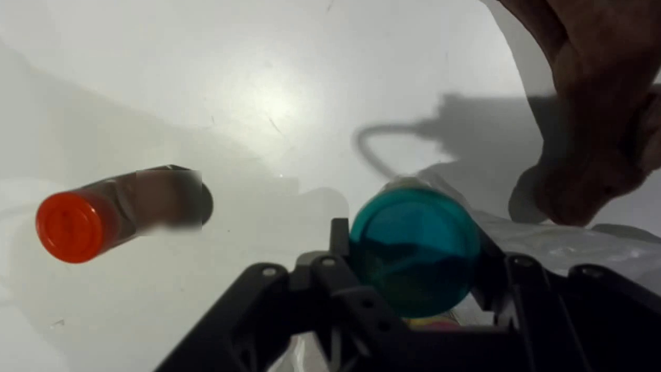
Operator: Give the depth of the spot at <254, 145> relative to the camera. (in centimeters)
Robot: I'd say 31.7 centimeters.
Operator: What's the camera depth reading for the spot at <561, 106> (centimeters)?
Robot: The camera is 28.5 centimeters from the spot at <561, 106>.
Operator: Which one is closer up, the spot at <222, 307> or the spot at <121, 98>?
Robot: The spot at <222, 307>, it seems.
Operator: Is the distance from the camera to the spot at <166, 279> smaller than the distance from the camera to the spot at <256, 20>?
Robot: No
